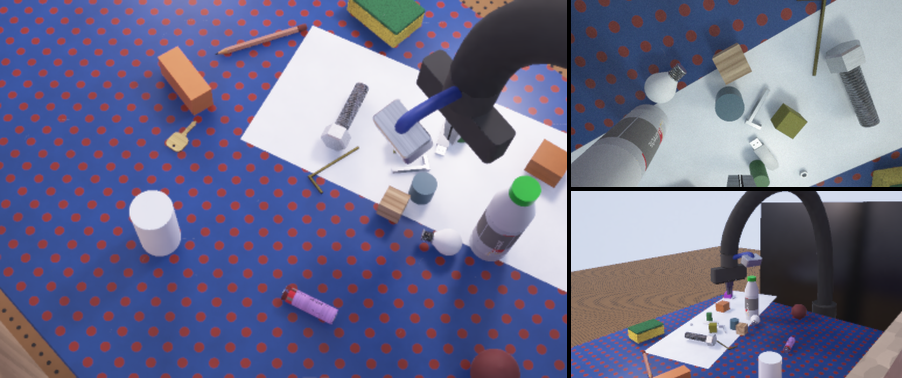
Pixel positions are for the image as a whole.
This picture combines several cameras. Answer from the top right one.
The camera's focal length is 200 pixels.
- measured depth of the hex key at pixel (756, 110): 0.232 m
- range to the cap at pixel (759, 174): 0.232 m
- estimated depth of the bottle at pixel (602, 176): 0.120 m
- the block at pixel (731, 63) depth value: 0.193 m
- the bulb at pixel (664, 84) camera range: 0.194 m
